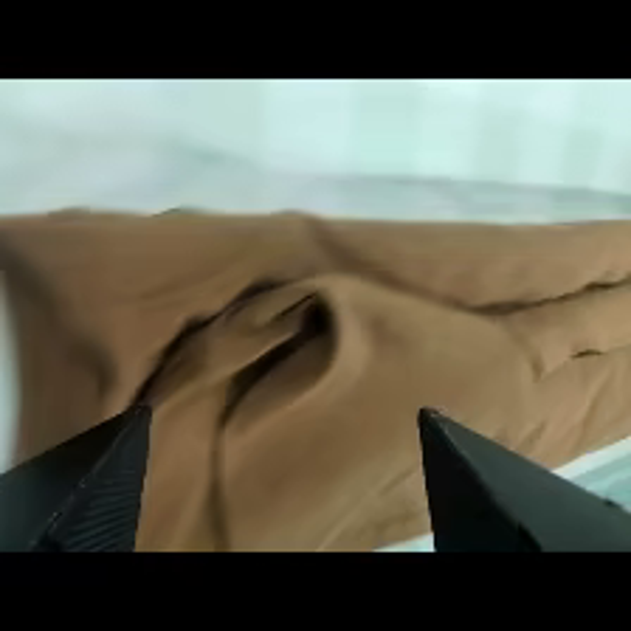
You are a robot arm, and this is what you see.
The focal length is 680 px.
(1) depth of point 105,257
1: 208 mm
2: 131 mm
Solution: 1: 208 mm
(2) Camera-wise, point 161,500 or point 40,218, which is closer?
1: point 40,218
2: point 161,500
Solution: 1: point 40,218
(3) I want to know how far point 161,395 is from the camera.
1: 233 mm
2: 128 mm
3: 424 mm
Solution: 1: 233 mm
